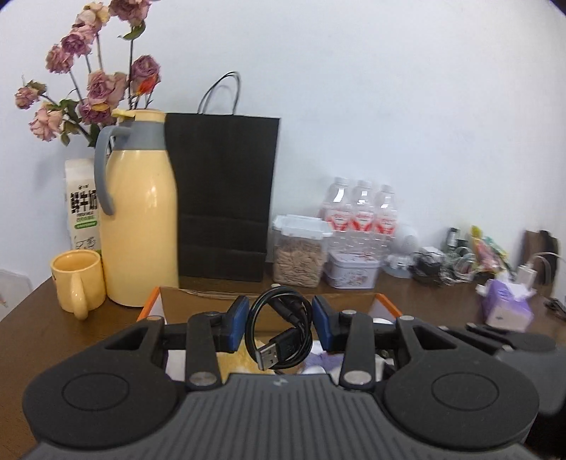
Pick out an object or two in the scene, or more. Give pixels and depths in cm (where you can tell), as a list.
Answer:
- yellow thermos jug (142, 226): 35.5 cm
- milk carton (83, 212): 40.7 cm
- yellow mug (76, 280): 29.7 cm
- open cardboard box (198, 308)
- brown wooden table (25, 340)
- small tin (354, 272): 54.6 cm

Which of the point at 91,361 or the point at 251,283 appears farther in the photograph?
the point at 251,283

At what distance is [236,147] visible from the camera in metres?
0.47

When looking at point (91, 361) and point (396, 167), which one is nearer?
point (91, 361)

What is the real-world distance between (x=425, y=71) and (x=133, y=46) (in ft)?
2.58

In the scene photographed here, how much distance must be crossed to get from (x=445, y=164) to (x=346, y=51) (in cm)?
41.7

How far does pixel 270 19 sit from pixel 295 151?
0.36 m

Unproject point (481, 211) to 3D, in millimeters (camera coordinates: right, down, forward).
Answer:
(677, -84, 701)

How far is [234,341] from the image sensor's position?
97 mm

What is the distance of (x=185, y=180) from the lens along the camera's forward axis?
48.5cm

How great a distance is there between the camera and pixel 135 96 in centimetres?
32.0

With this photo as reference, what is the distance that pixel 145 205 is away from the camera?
1.154 ft

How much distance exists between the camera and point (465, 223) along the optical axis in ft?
2.31

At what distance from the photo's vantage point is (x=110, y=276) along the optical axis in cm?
36.5

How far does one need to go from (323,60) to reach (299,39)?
0.08 meters

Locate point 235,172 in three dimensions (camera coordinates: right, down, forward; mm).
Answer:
(-86, -122, 484)

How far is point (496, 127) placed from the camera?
0.62 meters

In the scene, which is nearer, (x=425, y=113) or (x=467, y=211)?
(x=425, y=113)
